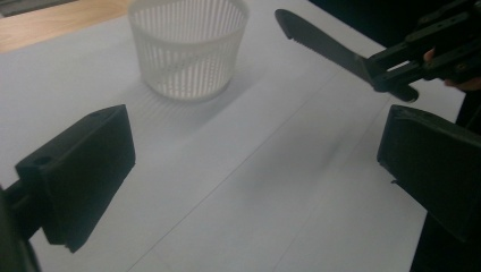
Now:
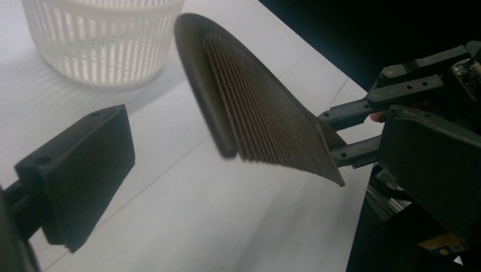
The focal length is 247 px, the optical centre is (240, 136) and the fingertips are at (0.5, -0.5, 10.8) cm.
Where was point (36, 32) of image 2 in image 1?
[143, 63]
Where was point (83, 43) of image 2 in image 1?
[170, 68]
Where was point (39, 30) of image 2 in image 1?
[144, 62]
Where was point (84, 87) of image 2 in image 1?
[175, 102]
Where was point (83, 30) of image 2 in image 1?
[169, 58]
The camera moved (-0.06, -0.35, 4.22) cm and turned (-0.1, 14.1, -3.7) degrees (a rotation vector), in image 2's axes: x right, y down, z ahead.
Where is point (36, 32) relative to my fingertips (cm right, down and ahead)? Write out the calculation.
Same point in image 1: (143, 63)
Lens distortion: small
With the camera's turn undone = (143, 63) rotated by (0.1, -14.1, 3.7) degrees = (70, 43)
Parallax in x = 70 − 36 = 34 px
Pixels from centre = 70 − 240 = -170 px
Depth = (focal length × move right − pixels from centre × move ahead) ÷ parallax = (247 × (-0.06) − (-170) × 4.22) ÷ 34 = (-14.82 − (-717.4)) ÷ 34 = 702.58 ÷ 34 = 20.7 cm
Right of the camera ≈ -17.3 cm
Down from the camera ≈ -8.8 cm
Offset = (right, down, depth) − fingertips = (-17.3, -8.8, 20.7) − (0.5, -0.5, 10.8) = (-17.8, -8.3, 9.9) cm
Is that point where the fingertips would close? no
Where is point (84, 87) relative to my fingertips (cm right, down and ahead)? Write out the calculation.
Same point in image 1: (175, 102)
Lens distortion: small, but the parallax is too slight for a reliable depth
Depth ≈ 23.6 cm
Right of the camera ≈ -15.1 cm
Down from the camera ≈ -4.7 cm
Offset = (right, down, depth) − fingertips = (-15.1, -4.7, 23.6) − (0.5, -0.5, 10.8) = (-15.6, -4.2, 12.8) cm
Is that point where the fingertips would close? no
